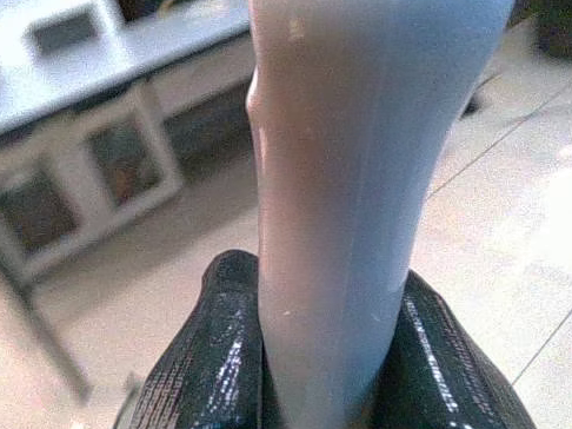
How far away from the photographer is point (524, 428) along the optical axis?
5.8 cm

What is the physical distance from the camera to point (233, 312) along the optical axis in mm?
64

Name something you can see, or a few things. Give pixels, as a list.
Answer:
- long broom (361, 187)

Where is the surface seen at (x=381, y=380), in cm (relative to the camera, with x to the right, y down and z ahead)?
(1.4, 2.4, 7.0)

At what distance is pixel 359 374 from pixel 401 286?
0.014m

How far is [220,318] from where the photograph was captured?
0.063 metres

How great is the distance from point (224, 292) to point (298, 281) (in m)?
0.014

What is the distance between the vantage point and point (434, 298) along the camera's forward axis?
0.072 metres

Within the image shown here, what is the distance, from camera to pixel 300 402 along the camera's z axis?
6.8 centimetres

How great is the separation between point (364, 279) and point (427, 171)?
0.049ft

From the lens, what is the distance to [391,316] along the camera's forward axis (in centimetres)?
6.3

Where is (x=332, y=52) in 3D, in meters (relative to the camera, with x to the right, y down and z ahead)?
(0.005, -0.018, 0.055)

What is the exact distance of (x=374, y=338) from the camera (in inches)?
2.48

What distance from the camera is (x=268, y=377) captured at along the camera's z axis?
0.068 m
